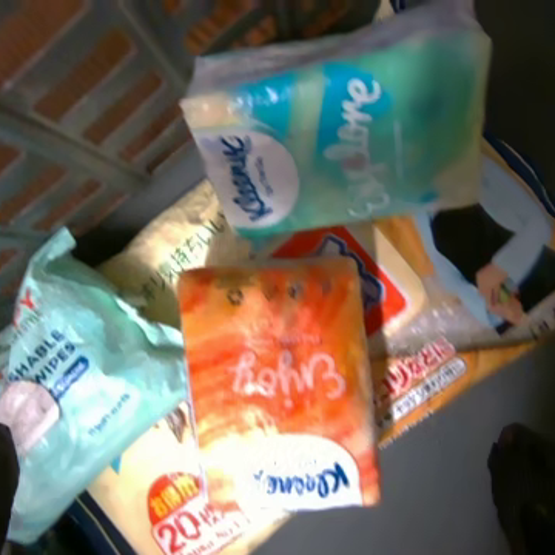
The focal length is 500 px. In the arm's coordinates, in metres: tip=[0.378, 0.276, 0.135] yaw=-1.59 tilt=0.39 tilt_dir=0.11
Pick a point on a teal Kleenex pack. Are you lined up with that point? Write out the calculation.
Teal Kleenex pack: at (346, 131)
Spot straight below the gripper: (254, 383)
Gap right in the picture ~ 0.023 m
Gap up in the picture ~ 0.068 m
Picture right, in the arm's axes = (cos(yaw), sin(yaw)) = (cos(-1.59), sin(-1.59)) = (-0.019, -1.000)
Picture up, in the arm's axes = (-sin(yaw), cos(yaw)) = (1.000, -0.019)
Move = gap right * picture right + gap up * picture up = 0.023 * (-0.019, -1.000) + 0.068 * (1.000, -0.019) = (0.068, -0.024) m
Goal = tip + move = (0.378, 0.276) + (0.068, -0.024) = (0.446, 0.252) m
Distance to move = sqrt(0.068**2 + (-0.024)**2) = 0.072 m
Lined up (within 0.02 m)? 0.072 >= 0.02, so no
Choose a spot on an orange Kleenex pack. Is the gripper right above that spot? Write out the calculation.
Orange Kleenex pack: at (276, 378)
Spot straight below the gripper: (254, 383)
Gap right in the picture ~ 0.007 m
Gap up in the picture ~ 0.001 m
Picture right, in the arm's axes = (cos(yaw), sin(yaw)) = (cos(-1.59), sin(-1.59)) = (-0.019, -1.000)
Picture up, in the arm's axes = (-sin(yaw), cos(yaw)) = (1.000, -0.019)
Move = gap right * picture right + gap up * picture up = 0.007 * (-0.019, -1.000) + 0.001 * (1.000, -0.019) = (0.001, -0.007) m
Goal = tip + move = (0.378, 0.276) + (0.001, -0.007) = (0.379, 0.269) m
Distance to move = sqrt(0.001**2 + (-0.007)**2) = 0.007 m
Lined up (within 0.02 m)? 0.007 < 0.02, so yes
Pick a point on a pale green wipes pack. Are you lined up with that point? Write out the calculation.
Pale green wipes pack: at (37, 384)
Spot straight below the gripper: (254, 383)
Gap right in the picture ~ -0.073 m
Gap up in the picture ~ -0.007 m
Picture right, in the arm's axes = (cos(yaw), sin(yaw)) = (cos(-1.59), sin(-1.59)) = (-0.019, -1.000)
Picture up, in the arm's axes = (-sin(yaw), cos(yaw)) = (1.000, -0.019)
Move = gap right * picture right + gap up * picture up = -0.073 * (-0.019, -1.000) + (-0.007) * (1.000, -0.019) = (-0.006, 0.073) m
Goal = tip + move = (0.378, 0.276) + (-0.006, 0.073) = (0.372, 0.349) m
Distance to move = sqrt((-0.006)**2 + 0.073**2) = 0.073 m
Lined up (within 0.02 m)? 0.073 >= 0.02, so no
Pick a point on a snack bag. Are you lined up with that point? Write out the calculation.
Snack bag: at (523, 278)
Spot straight below the gripper: (254, 383)
Gap right in the picture ~ 0.086 m
Gap up in the picture ~ 0.030 m
Picture right, in the arm's axes = (cos(yaw), sin(yaw)) = (cos(-1.59), sin(-1.59)) = (-0.019, -1.000)
Picture up, in the arm's axes = (-sin(yaw), cos(yaw)) = (1.000, -0.019)
Move = gap right * picture right + gap up * picture up = 0.086 * (-0.019, -1.000) + 0.030 * (1.000, -0.019) = (0.028, -0.087) m
Goal = tip + move = (0.378, 0.276) + (0.028, -0.087) = (0.406, 0.189) m
Distance to move = sqrt(0.028**2 + (-0.087)**2) = 0.091 m
Lined up (within 0.02 m)? 0.091 >= 0.02, so no
